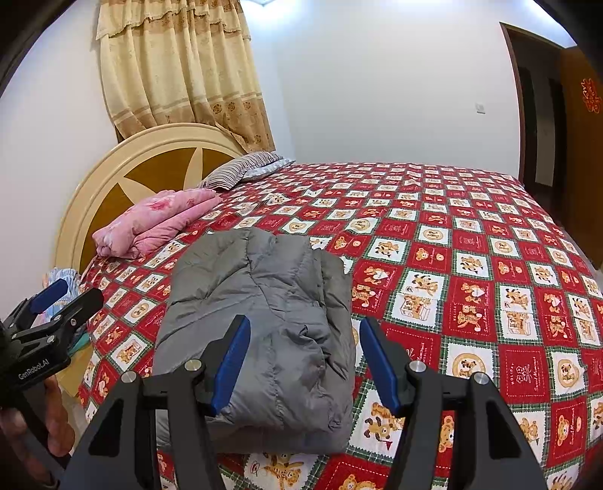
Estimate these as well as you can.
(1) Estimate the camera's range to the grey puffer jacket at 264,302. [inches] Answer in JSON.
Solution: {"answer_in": 11.1}
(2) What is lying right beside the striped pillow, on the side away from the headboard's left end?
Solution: Another pillow
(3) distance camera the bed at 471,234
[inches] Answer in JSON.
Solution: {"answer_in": 17.6}
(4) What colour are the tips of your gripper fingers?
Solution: Blue
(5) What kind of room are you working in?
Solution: A bedroom
